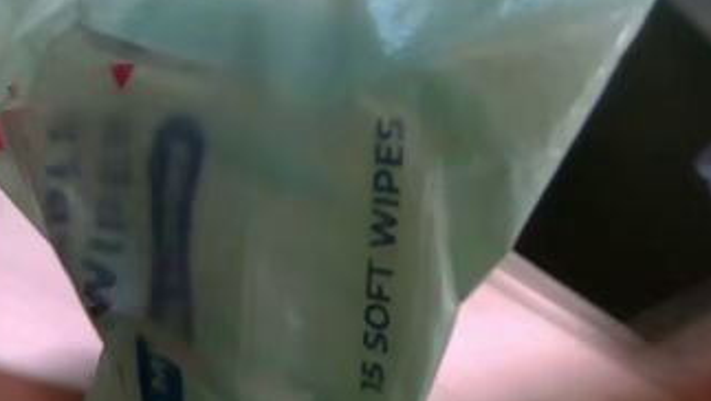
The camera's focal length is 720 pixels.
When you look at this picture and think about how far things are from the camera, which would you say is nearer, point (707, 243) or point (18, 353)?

Point (18, 353).

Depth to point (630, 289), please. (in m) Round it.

0.86 m.

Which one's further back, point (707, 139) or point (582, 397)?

Point (582, 397).

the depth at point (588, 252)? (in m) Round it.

0.79 m.

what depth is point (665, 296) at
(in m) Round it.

0.89 m.

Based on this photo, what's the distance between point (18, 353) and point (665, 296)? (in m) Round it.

0.73 m.

